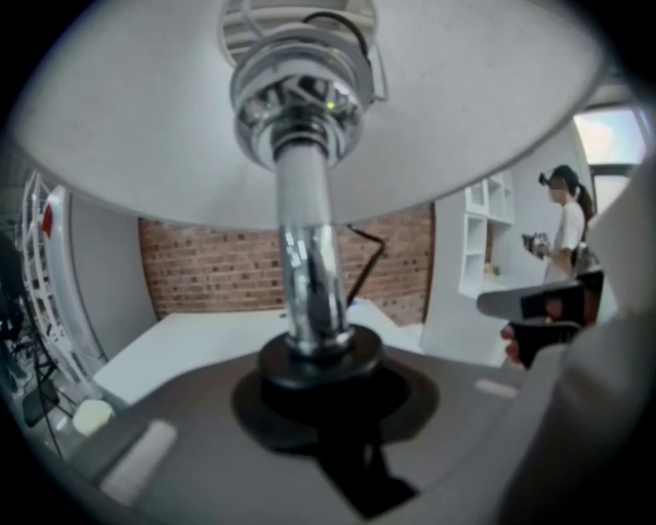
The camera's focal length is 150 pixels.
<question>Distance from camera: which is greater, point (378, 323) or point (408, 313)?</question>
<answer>Point (408, 313)</answer>
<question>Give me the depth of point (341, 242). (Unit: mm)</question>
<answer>~921 millimeters</answer>
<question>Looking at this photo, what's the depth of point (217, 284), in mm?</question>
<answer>~828 millimeters</answer>
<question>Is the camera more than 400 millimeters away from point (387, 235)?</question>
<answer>Yes</answer>
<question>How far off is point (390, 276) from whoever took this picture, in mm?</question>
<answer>~1027 millimeters</answer>
